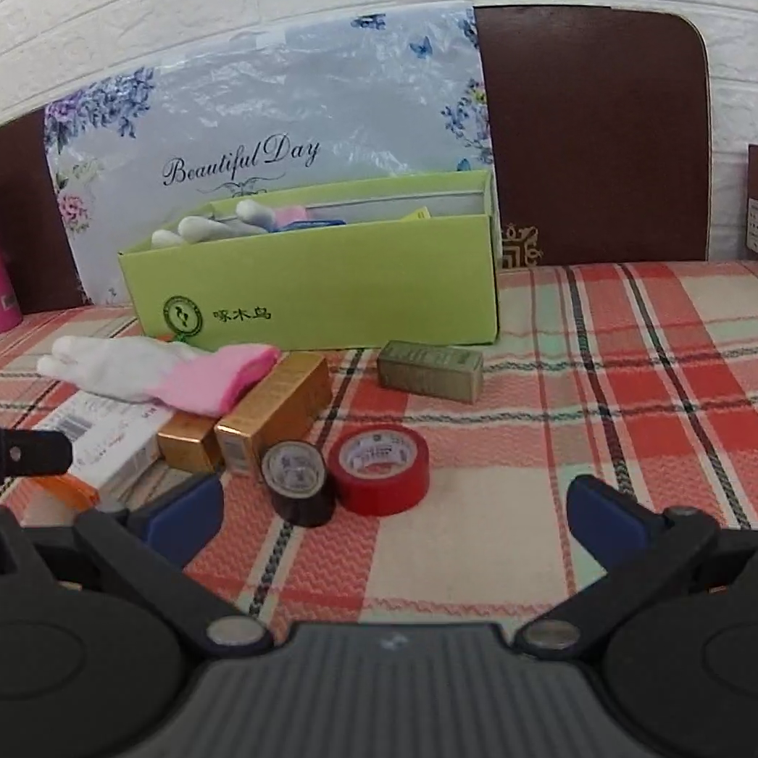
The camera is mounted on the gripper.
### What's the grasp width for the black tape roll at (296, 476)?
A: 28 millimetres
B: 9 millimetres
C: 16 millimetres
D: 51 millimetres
A

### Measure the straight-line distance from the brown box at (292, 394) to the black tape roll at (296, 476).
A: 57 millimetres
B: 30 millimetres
A

